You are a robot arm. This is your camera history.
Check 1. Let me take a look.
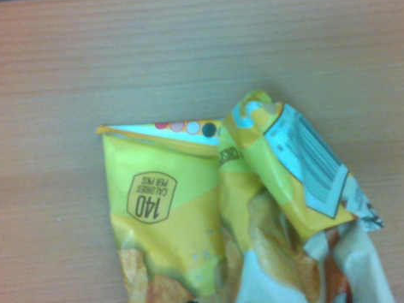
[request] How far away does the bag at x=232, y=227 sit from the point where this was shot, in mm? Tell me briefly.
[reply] Along the camera's viewing axis, the bag at x=232, y=227 is 157 mm out.
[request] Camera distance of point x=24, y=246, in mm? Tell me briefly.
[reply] Looking through the camera, point x=24, y=246 is about 202 mm away.
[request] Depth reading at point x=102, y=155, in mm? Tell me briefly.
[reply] Measured from the camera, point x=102, y=155 is 195 mm away.
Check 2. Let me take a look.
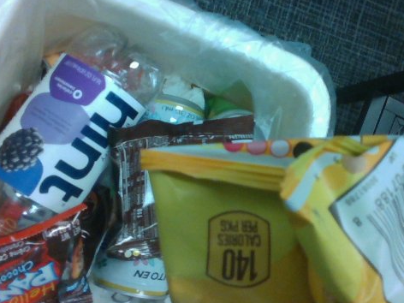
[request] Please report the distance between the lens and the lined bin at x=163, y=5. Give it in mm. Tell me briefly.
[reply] The distance from the camera to the lined bin at x=163, y=5 is 331 mm.
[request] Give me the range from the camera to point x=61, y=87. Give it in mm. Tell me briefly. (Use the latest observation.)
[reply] The estimated depth of point x=61, y=87 from the camera is 356 mm.
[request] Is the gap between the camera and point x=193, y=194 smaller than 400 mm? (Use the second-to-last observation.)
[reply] Yes.
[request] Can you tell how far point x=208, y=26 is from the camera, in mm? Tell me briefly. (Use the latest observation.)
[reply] Relative to the camera, point x=208, y=26 sits at a depth of 337 mm.
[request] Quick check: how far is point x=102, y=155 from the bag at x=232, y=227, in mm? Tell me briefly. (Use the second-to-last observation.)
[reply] A straight line from point x=102, y=155 to the bag at x=232, y=227 would be 64 mm long.
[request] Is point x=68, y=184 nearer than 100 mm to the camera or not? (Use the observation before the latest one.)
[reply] No.
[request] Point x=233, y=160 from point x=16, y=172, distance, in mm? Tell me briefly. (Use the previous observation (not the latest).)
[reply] Point x=233, y=160 and point x=16, y=172 are 88 mm apart.
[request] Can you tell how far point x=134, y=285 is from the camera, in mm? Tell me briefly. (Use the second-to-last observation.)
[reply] Relative to the camera, point x=134, y=285 sits at a depth of 182 mm.
